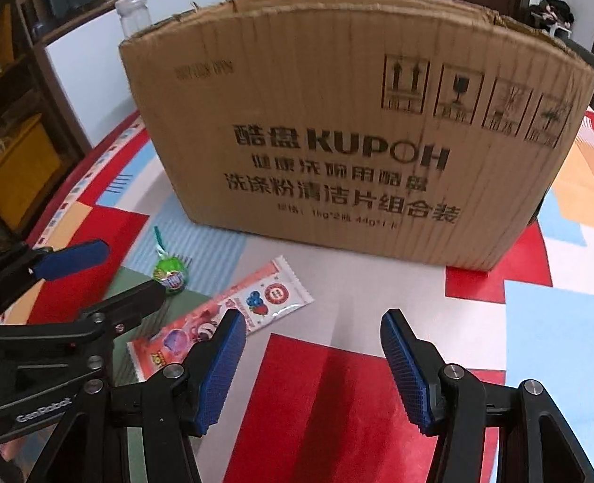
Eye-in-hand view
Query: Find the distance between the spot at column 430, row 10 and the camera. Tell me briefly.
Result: Approximately 6 inches.
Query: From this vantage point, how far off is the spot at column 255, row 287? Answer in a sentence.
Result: I'd estimate 7 inches.
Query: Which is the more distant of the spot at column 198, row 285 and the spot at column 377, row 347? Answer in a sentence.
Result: The spot at column 198, row 285 is the more distant one.
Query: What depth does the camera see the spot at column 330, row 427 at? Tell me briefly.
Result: Estimated at 5 inches.
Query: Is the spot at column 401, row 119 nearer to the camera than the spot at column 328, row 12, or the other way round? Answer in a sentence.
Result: The spot at column 328, row 12 is nearer the lens.
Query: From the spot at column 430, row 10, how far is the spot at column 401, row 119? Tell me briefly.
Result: roughly 6 inches
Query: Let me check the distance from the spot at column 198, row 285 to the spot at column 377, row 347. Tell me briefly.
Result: Close to 5 inches.
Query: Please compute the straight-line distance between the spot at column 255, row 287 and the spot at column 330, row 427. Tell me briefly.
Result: Estimated: 4 inches.
